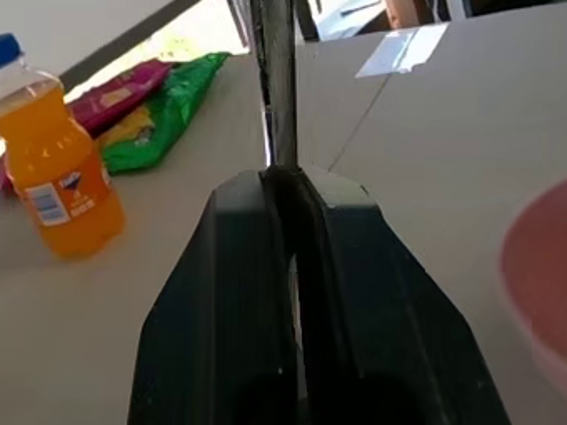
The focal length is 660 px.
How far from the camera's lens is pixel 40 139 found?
42.4cm

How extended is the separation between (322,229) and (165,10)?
44.28 inches

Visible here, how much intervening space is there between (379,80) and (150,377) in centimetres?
53.7

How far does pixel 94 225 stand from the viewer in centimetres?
46.4

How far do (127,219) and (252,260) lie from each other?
444 millimetres

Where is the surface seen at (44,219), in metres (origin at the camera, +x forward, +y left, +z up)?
(0.451, 0.169, -0.005)

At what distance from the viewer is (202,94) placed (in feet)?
2.160

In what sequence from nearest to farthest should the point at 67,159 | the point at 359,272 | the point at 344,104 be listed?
the point at 359,272
the point at 67,159
the point at 344,104

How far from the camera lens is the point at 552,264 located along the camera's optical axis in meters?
0.293

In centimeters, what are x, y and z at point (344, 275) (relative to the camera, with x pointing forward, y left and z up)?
(7.1, -0.6, -0.6)

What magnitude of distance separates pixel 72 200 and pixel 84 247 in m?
0.041

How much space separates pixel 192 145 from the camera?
22.83 inches

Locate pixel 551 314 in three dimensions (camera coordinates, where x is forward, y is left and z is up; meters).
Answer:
(0.283, -0.107, -0.040)

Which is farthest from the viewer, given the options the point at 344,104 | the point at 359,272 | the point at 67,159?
the point at 344,104

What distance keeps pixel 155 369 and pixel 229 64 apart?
2.282 feet

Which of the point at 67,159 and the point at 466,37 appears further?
the point at 466,37

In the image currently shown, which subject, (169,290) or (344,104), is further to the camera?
(344,104)

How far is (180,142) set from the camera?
1.953ft

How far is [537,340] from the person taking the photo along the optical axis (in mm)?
213

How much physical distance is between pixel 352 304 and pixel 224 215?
0.019 m

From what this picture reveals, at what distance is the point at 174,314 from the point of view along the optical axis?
6.9 cm

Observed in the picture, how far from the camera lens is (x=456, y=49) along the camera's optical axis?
0.582 meters
